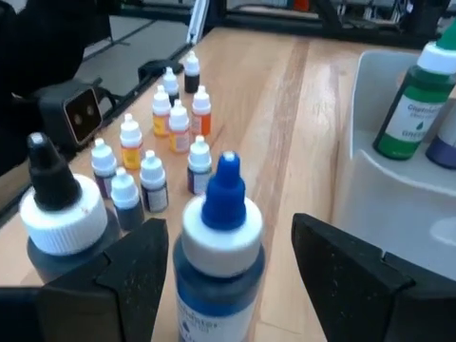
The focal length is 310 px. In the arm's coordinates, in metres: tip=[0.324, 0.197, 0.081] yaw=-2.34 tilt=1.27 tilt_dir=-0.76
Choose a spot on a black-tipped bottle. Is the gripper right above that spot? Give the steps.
Black-tipped bottle: pixel (59, 205)
Where the gripper would land: (231, 224)
Error right in the picture ≈ -0.058 m
Error up in the picture ≈ -0.002 m
Picture right, in the arm's axes = (cos(yaw), sin(yaw)) = (cos(-2.34), sin(-2.34)) = (-0.696, -0.718)
Picture up, in the arm's axes = (-sin(yaw), cos(yaw)) = (0.718, -0.696)
Move = error right × picture right + error up × picture up = -0.058 × (-0.696, -0.718) + (-0.002) × (0.718, -0.696) = (0.039, 0.043) m
Target = tip + move = (0.324, 0.197) + (0.039, 0.043) = (0.363, 0.240) m
Distance to move = √(0.039² + 0.043²) = 0.058 m
Lined up (within 0.02 m)? 0.058 ≥ 0.02, so no
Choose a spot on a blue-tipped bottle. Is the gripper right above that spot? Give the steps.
Blue-tipped bottle: pixel (219, 237)
Where the gripper would land: (231, 224)
Error right in the picture ≈ -0.004 m
Error up in the picture ≈ -0.011 m
Picture right, in the arm's axes = (cos(yaw), sin(yaw)) = (cos(-2.34), sin(-2.34)) = (-0.696, -0.718)
Picture up, in the arm's axes = (-sin(yaw), cos(yaw)) = (0.718, -0.696)
Move = error right × picture right + error up × picture up = -0.004 × (-0.696, -0.718) + (-0.011) × (0.718, -0.696) = (-0.005, 0.011) m
Target = tip + move = (0.324, 0.197) + (-0.005, 0.011) = (0.319, 0.208) m
Distance to move = √((-0.005)² + 0.011²) = 0.012 m
Lined up (within 0.02 m)? 0.012 < 0.02, so yes
